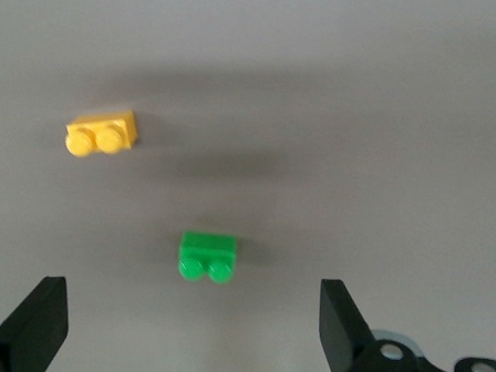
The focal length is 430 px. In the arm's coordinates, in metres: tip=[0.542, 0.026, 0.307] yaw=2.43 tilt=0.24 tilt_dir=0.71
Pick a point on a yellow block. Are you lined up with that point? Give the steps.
Yellow block: at (110, 133)
Spot straight below the gripper: (223, 88)
Offset right in the picture ≈ -0.114 m
Offset up in the picture ≈ -0.033 m
Picture right, in the arm's axes = (cos(yaw), sin(yaw)) = (cos(2.43), sin(2.43)) = (-0.757, 0.653)
Picture up, in the arm's axes = (-sin(yaw), cos(yaw)) = (-0.653, -0.757)
Move = offset right · picture right + offset up · picture up = -0.114 · (-0.757, 0.653) + (-0.033) · (-0.653, -0.757) = (0.108, -0.049) m
Goal = tip + move = (0.542, 0.026) + (0.108, -0.049) = (0.650, -0.023) m
Length of the move = √(0.108² + (-0.049)²) = 0.119 m
Lined up (within 0.02 m)? 0.119 ≥ 0.02, so no
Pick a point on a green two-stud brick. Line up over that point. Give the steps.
Green two-stud brick: at (205, 254)
Spot straight below the gripper: (223, 88)
Offset right in the picture ≈ -0.023 m
Offset up in the picture ≈ -0.182 m
Picture right, in the arm's axes = (cos(yaw), sin(yaw)) = (cos(2.43), sin(2.43)) = (-0.757, 0.653)
Picture up, in the arm's axes = (-sin(yaw), cos(yaw)) = (-0.653, -0.757)
Move = offset right · picture right + offset up · picture up = -0.023 · (-0.757, 0.653) + (-0.182) · (-0.653, -0.757) = (0.136, 0.123) m
Goal = tip + move = (0.542, 0.026) + (0.136, 0.123) = (0.678, 0.149) m
Length of the move = √(0.136² + 0.123²) = 0.183 m
Lined up before moving (within 0.02 m)? 0.183 ≥ 0.02, so no
